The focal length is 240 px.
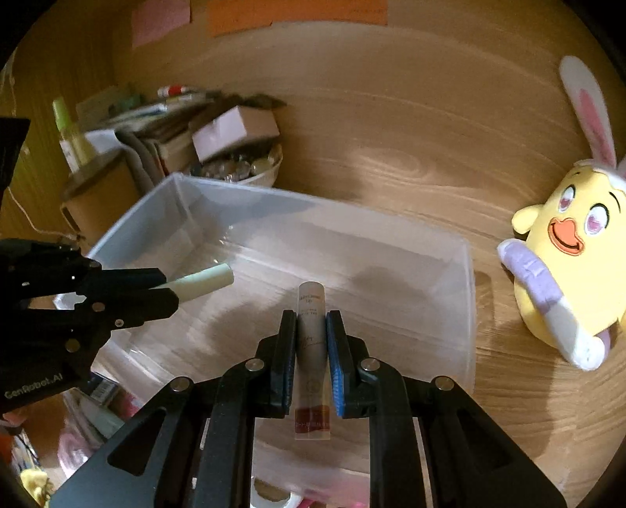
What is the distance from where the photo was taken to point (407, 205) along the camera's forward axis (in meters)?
0.271

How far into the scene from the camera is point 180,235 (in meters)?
0.224

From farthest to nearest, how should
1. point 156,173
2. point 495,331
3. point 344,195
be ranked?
point 344,195
point 156,173
point 495,331

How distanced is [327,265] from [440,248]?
0.094m

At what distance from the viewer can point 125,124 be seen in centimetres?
16.6

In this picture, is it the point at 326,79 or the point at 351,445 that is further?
the point at 326,79

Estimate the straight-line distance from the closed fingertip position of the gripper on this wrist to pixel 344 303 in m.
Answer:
0.072

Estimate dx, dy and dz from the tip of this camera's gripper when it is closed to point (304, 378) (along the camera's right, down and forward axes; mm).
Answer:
(-2, 17, -29)

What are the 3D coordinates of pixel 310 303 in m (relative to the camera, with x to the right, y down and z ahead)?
(0.001, 0.022, 0.124)

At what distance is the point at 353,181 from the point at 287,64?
0.527ft

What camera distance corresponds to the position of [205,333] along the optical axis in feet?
0.584

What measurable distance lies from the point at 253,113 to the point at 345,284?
0.642 ft

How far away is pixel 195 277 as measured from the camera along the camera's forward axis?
13.8 centimetres

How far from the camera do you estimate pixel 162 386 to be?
0.475 ft

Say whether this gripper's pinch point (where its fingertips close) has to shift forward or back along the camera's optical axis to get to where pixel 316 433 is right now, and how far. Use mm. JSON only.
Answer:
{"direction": "back", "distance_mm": 44}

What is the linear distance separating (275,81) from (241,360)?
280 mm

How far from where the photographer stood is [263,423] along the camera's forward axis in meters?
0.134

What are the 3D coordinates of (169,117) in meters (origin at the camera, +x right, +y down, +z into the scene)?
(-0.143, -0.148, 0.187)

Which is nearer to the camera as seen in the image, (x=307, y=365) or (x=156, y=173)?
(x=307, y=365)

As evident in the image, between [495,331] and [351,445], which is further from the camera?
[495,331]

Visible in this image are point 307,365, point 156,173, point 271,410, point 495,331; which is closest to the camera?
point 271,410

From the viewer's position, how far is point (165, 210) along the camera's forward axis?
0.651 ft

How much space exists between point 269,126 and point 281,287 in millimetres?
178

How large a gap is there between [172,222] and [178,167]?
76 mm

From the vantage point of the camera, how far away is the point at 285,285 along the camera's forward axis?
20.7 cm

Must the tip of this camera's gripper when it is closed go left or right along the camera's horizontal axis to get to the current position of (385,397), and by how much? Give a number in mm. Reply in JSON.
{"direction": "right", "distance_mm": 22}

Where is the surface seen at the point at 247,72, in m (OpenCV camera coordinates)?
(-0.071, -0.221, 0.214)
